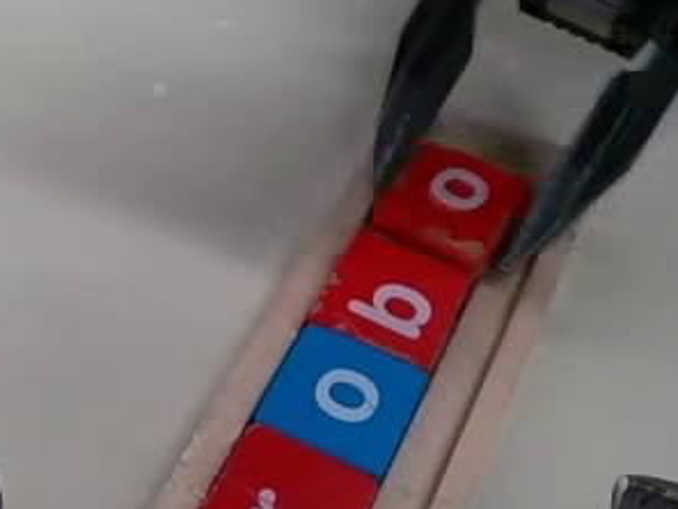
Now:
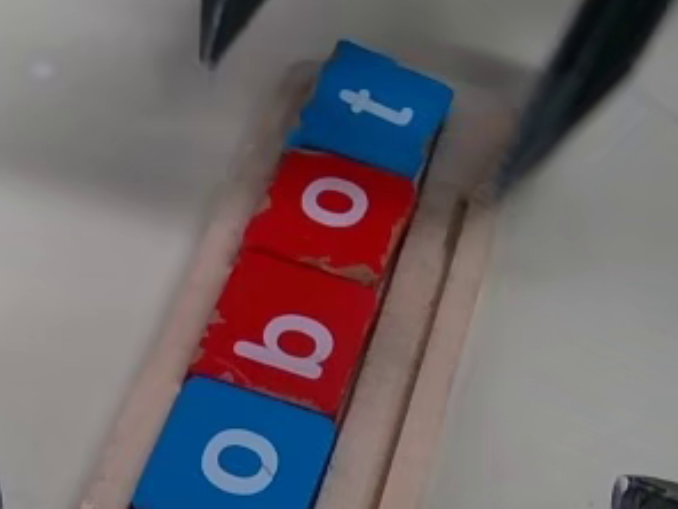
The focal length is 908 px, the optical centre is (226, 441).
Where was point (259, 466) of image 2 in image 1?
[363, 401]
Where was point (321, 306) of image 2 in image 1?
[424, 281]
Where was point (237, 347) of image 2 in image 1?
[350, 304]
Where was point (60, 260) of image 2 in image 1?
[200, 216]
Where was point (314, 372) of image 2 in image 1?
[414, 333]
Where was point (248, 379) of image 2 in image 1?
[358, 331]
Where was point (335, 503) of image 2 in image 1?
[423, 439]
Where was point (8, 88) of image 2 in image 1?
[162, 68]
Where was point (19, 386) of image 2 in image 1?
[159, 313]
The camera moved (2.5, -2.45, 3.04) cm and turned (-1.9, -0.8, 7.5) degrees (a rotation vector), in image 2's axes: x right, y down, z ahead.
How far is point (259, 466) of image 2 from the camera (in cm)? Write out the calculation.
In image 1: (363, 401)
Lens distortion: small
With the camera's turn undone = (363, 401) rotated by (1.9, 0.8, -7.5) degrees = (368, 352)
Shift in y = 352 - 466 = -114 px
Pixels from centre = 352 - 441 = -89 px
Depth = (focal length · move down - pixels from centre · move ahead) / shift = (908 · (-2.45) - (-89) · 3.04) / (-114) = (-2224.6 - (-270.56)) / (-114) = -1954.04 / (-114) = 17.1 cm
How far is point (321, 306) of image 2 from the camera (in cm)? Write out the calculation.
In image 1: (424, 281)
Lens distortion: small
With the camera's turn undone = (424, 281) rotated by (1.9, 0.8, -7.5) degrees = (414, 224)
Shift in x = 414 - 321 = 93 px
Pixels from centre = 414 - 226 = 188 px
Depth = (focal length · move right - pixels from centre · move ahead) / shift = (908 · 2.5 - 188 · 3.04) / 93 = (2270 - 571.52) / 93 = 1698.48 / 93 = 18.3 cm
